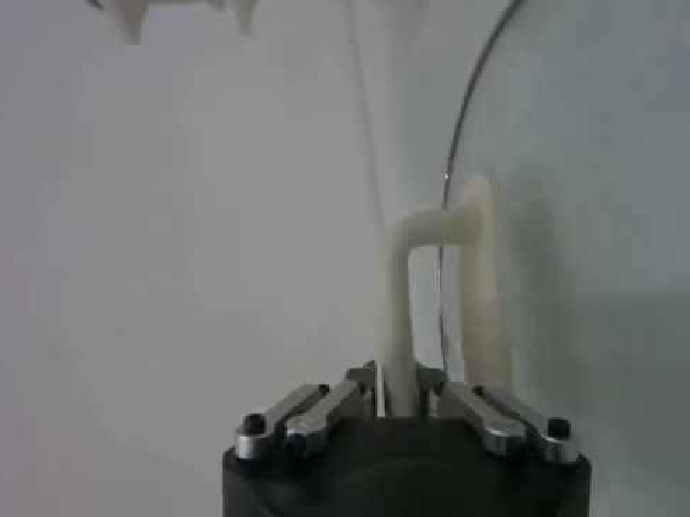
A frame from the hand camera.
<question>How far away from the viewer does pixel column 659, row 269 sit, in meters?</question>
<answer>Roughly 0.148 meters from the viewpoint.</answer>
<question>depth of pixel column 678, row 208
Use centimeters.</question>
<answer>Estimated at 13.7 centimeters.</answer>
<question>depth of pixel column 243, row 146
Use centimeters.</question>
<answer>Pixel column 243, row 146 sits about 57.9 centimeters away.</answer>
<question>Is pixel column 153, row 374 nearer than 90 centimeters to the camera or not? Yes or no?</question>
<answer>yes</answer>
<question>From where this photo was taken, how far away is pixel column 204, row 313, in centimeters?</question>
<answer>55.2 centimeters, roughly.</answer>
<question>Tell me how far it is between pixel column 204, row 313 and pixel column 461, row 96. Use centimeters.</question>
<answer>It comes to 39.1 centimeters.</answer>
